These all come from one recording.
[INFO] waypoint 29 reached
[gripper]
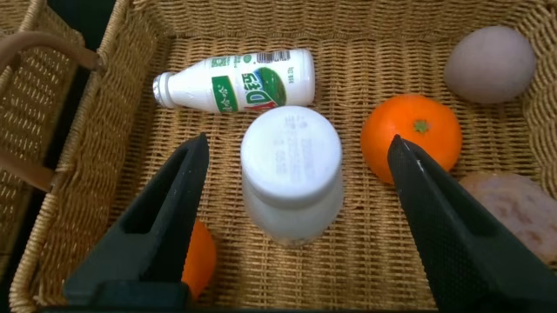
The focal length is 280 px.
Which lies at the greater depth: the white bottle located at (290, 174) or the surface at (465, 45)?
surface at (465, 45)

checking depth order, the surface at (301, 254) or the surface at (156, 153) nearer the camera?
surface at (301, 254)

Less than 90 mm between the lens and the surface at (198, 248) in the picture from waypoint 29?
No.

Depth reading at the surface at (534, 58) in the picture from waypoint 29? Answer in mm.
234

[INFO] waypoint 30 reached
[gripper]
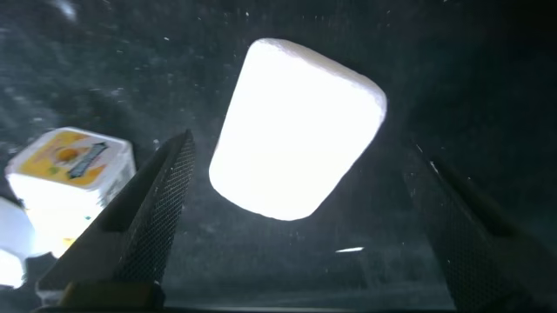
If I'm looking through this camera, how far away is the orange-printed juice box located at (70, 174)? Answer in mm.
136

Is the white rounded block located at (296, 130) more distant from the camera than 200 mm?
No.

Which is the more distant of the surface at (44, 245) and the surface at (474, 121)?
surface at (44, 245)

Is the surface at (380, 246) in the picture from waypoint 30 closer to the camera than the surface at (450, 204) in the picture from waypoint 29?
No.

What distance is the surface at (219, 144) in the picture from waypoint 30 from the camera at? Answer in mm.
134

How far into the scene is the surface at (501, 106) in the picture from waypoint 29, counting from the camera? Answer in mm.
274

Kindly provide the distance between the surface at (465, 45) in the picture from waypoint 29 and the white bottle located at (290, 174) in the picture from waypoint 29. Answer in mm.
245

